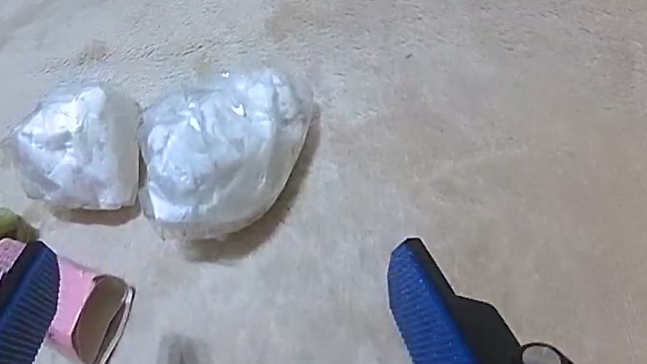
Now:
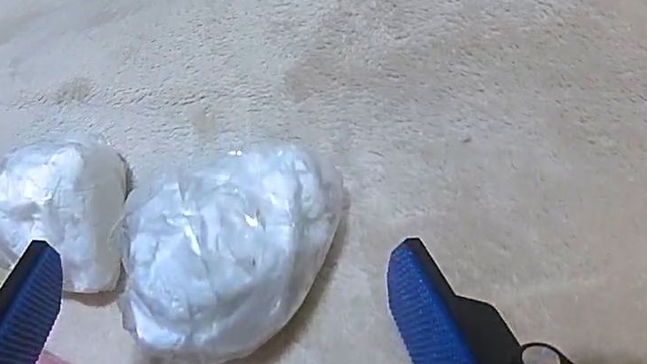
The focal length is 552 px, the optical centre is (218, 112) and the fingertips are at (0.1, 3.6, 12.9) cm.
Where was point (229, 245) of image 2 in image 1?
[223, 131]
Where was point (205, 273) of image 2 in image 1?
[205, 148]
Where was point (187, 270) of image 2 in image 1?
[191, 146]
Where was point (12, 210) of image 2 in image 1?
[48, 140]
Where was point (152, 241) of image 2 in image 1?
[164, 131]
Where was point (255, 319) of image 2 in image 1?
[246, 191]
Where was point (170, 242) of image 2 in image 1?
[177, 129]
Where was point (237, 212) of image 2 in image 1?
[228, 109]
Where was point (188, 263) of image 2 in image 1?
[192, 140]
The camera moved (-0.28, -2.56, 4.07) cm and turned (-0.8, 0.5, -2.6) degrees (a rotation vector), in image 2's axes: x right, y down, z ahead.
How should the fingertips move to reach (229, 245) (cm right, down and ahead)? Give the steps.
Same point in image 1: (223, 131)
Lens distortion: small
With the camera's turn undone = (223, 131) rotated by (0.8, -0.5, 2.6) degrees = (217, 123)
Parallax in y = 123 − 245 = -122 px
Pixels from centre = 123 − 112 = 11 px
Depth = (focal length × move down − pixels from centre × move ahead) / parallax = (552 × (-2.56) − 11 × 4.07) / (-122) = (-1413.12 − 44.77) / (-122) = -1457.89 / (-122) = 11.9 cm
Right of the camera = (x − centre x) × depth / focal length = (229 − 218) × 11.9 / 552 = 0.2 cm
Down from the camera = (y − centre y) × depth / focal length = (245 − 112) × 11.9 / 552 = 2.9 cm
From the fingertips = (right, down, depth) − fingertips = (0.2, 2.9, 11.9) − (0.1, 3.6, 12.9) = (0.1, -0.7, -1.0) cm
If I closed now, would that point be between the fingertips? yes
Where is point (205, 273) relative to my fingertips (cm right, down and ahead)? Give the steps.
Same point in image 1: (205, 148)
Lens distortion: small
With the camera's turn undone = (205, 148) rotated by (0.8, -0.5, 2.6) degrees = (199, 140)
Parallax in y = 140 − 273 = -133 px
Pixels from centre = 140 − 112 = 28 px
Depth = (focal length × move down − pixels from centre × move ahead) / parallax = (552 × (-2.56) − 28 × 4.07) / (-133) = (-1413.12 − 113.96) / (-133) = -1527.08 / (-133) = 11.5 cm
Right of the camera = (x − centre x) × depth / focal length = (205 − 218) × 11.5 / 552 = -0.3 cm
Down from the camera = (y − centre y) × depth / focal length = (273 − 112) × 11.5 / 552 = 3.4 cm
From the fingertips = (right, down, depth) − fingertips = (-0.3, 3.4, 11.5) − (0.1, 3.6, 12.9) = (-0.4, -0.2, -1.4) cm
If I closed now, would that point be between the fingertips? yes
